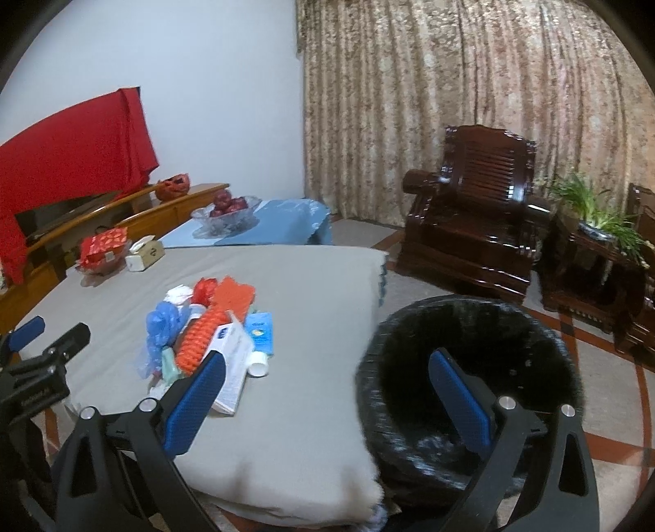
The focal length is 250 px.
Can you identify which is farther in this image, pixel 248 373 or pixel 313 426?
pixel 248 373

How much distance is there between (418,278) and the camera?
4.786 feet

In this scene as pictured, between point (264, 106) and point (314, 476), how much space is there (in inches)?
102.32

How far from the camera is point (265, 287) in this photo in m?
0.509

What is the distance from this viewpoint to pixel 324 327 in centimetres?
39.4

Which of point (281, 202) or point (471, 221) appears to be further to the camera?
point (471, 221)

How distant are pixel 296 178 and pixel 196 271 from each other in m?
2.261

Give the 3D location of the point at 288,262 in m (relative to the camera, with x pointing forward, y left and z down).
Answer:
(0.598, 0.094, -0.039)

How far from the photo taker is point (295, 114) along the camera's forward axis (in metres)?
2.250

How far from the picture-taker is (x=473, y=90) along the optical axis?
1239 mm

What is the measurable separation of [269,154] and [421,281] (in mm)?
1828

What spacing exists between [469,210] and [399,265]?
0.692 metres

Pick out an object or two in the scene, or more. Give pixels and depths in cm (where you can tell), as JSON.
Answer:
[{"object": "black-lined trash bin", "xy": [471, 368]}, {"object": "blue-and-white tube", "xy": [260, 340], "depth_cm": 35.9}, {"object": "blue plastic bag", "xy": [162, 327], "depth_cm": 30.5}]

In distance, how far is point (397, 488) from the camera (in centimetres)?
18.1

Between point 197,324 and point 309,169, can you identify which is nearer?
point 197,324

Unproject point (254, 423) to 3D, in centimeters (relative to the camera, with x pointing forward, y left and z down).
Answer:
(24.9, 8.5, 16.8)

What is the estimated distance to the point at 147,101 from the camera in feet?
3.559

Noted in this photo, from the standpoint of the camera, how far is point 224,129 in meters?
1.720
